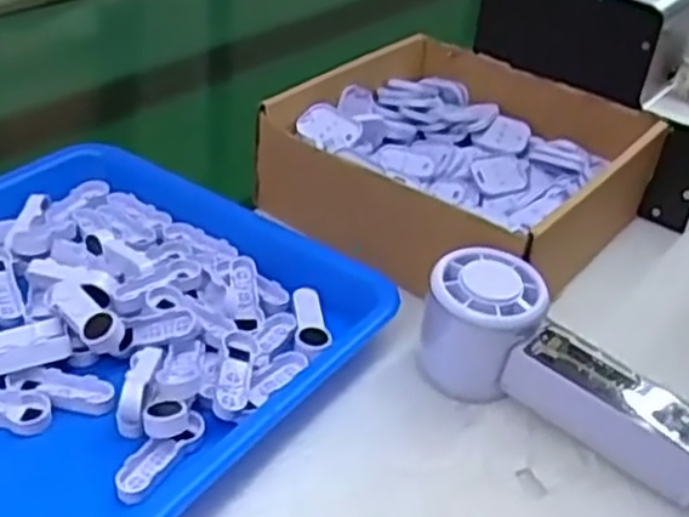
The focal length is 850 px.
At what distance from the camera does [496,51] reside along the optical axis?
0.619 m

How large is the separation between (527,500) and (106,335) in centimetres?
21.1

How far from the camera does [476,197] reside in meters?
0.573

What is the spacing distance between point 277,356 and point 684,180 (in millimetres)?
311

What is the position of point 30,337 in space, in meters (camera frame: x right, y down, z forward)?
(-0.155, 0.039, 0.419)

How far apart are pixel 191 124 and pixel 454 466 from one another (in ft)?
2.614

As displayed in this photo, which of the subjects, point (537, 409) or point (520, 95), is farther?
point (520, 95)

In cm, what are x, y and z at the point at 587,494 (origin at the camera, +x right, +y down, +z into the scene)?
(11.1, 10.8, 39.1)

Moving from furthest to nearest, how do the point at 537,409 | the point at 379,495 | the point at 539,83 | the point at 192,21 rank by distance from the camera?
1. the point at 192,21
2. the point at 539,83
3. the point at 537,409
4. the point at 379,495

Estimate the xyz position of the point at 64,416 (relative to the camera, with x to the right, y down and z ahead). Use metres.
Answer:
(-0.130, 0.074, 0.395)

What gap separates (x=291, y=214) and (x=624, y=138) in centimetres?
22.4

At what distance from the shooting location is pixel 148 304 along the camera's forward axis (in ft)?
1.442

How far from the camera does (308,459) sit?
1.282 ft

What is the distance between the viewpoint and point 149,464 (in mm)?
371

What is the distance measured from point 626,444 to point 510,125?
0.289m

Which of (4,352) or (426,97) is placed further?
(426,97)

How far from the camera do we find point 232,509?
0.370m

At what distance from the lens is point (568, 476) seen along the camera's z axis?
0.398m

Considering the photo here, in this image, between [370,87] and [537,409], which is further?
[370,87]

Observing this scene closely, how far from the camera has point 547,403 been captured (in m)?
0.414

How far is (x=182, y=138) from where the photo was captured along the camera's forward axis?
1.114 metres

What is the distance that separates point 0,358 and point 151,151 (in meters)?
0.742

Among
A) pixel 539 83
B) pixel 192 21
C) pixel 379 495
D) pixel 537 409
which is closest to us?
pixel 379 495
